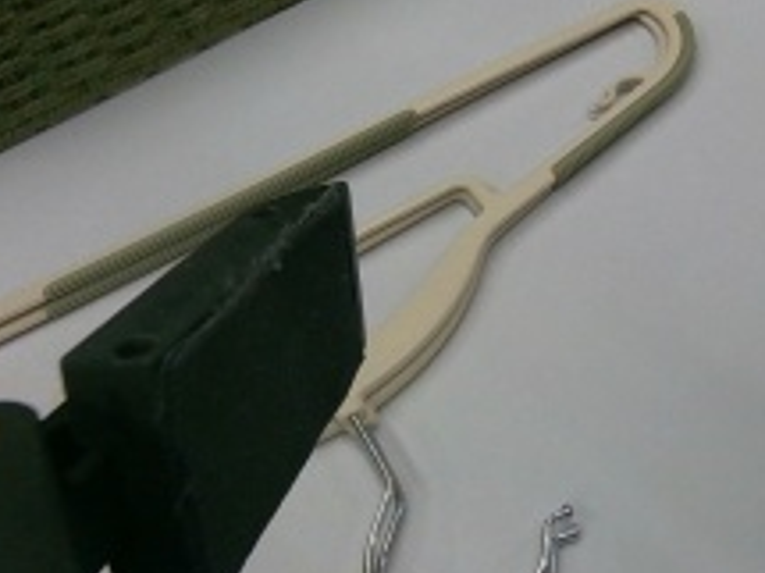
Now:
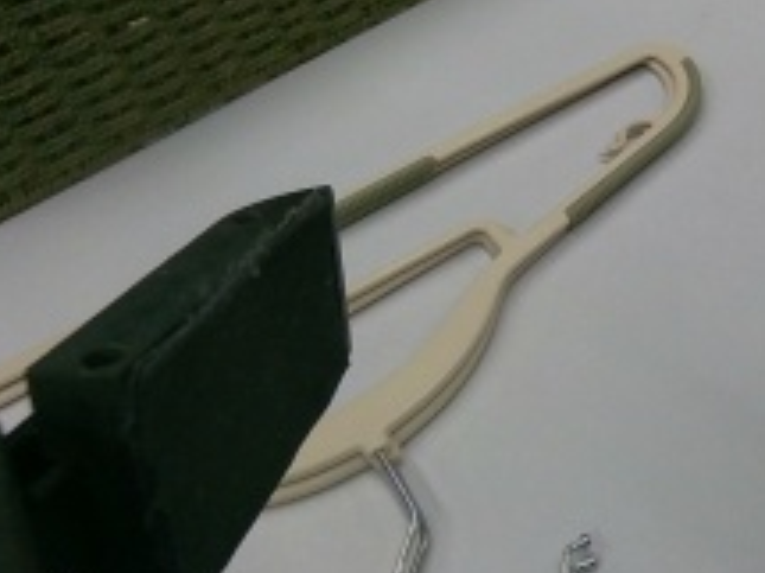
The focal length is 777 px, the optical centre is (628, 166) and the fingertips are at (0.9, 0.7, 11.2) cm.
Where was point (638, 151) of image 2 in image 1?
[627, 108]
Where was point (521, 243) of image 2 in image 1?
[504, 202]
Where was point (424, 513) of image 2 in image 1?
[399, 480]
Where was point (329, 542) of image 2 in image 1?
[301, 508]
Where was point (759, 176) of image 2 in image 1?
[753, 136]
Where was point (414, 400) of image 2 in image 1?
[391, 363]
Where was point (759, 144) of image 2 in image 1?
[753, 103]
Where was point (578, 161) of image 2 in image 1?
[565, 118]
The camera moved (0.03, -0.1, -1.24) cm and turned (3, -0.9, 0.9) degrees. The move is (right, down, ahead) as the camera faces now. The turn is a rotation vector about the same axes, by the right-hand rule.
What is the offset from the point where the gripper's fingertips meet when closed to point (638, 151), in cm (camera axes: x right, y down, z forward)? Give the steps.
Same point in image 1: (627, 108)
Lens distortion: small
With the camera's turn undone = (627, 108) rotated by (-3, 0.9, -0.9) degrees = (639, 149)
Disparity in y = 149 - 151 = -2 px, too small to triangulate
Estimated depth: about 33.5 cm
Right of the camera = (x - centre x) * depth / focal length = (638 - 628) * 33.5 / 777 = 0.4 cm
Down from the camera = (y - centre y) * depth / focal length = (151 - 166) * 33.5 / 777 = -0.6 cm
From the fingertips = (right, down, depth) - fingertips = (0.4, -0.6, 33.5) - (0.9, 0.7, 11.2) = (-0.5, -1.3, 22.3) cm
Is that point where the fingertips would close? no
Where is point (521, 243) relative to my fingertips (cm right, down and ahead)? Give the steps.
Same point in image 1: (504, 202)
Lens distortion: small
With the camera's turn undone = (504, 202) rotated by (-3, 0.9, -0.9) degrees = (517, 245)
Disparity in x = 517 - 521 = -4 px, too small to triangulate
Estimated depth: about 30.2 cm
Right of the camera = (x - centre x) * depth / focal length = (521 - 628) * 30.2 / 777 = -4.2 cm
Down from the camera = (y - centre y) * depth / focal length = (243 - 166) * 30.2 / 777 = 3.0 cm
From the fingertips = (right, down, depth) - fingertips = (-4.2, 3.0, 30.2) - (0.9, 0.7, 11.2) = (-5.1, 2.3, 19.0) cm
Is that point where the fingertips would close? no
